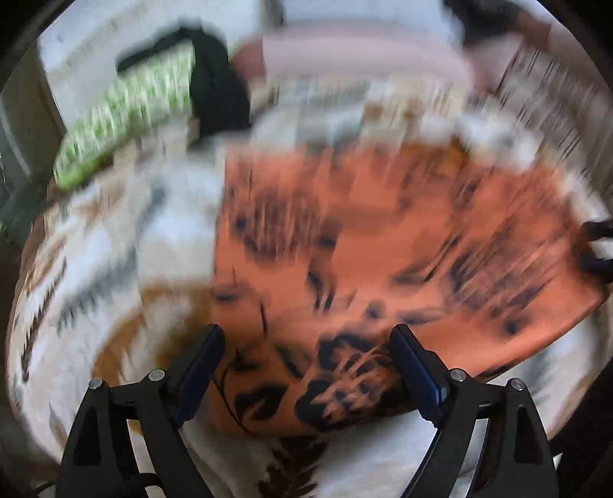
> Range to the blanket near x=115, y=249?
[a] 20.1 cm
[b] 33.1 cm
[a]
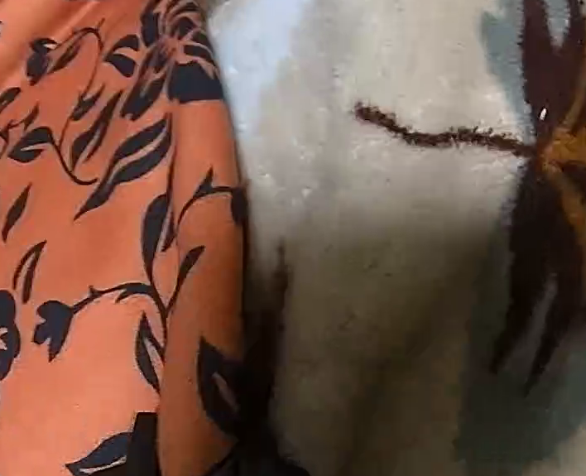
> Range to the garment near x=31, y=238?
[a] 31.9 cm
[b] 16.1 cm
[b]
